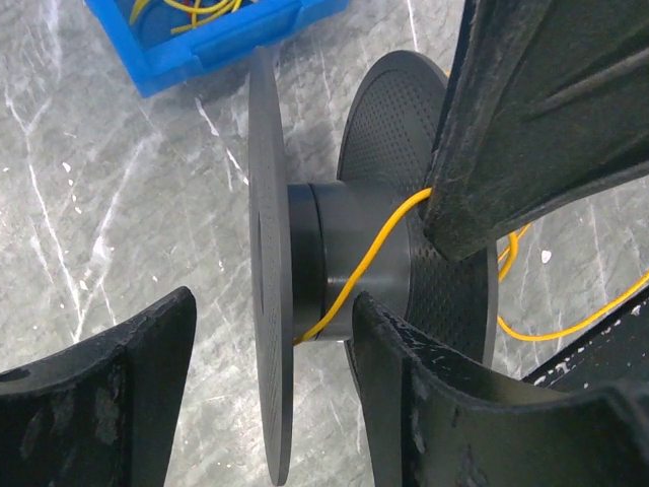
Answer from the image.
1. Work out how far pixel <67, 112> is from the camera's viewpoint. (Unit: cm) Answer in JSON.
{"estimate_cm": 28.9}
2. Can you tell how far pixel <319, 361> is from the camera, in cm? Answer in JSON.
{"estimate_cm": 32.7}
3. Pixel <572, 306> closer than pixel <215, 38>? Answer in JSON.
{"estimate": false}
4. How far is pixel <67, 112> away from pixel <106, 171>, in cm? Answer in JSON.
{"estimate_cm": 4.9}
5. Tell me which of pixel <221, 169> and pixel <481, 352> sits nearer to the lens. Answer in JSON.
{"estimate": "pixel <481, 352>"}
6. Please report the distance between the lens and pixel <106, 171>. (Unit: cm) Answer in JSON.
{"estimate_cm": 29.4}
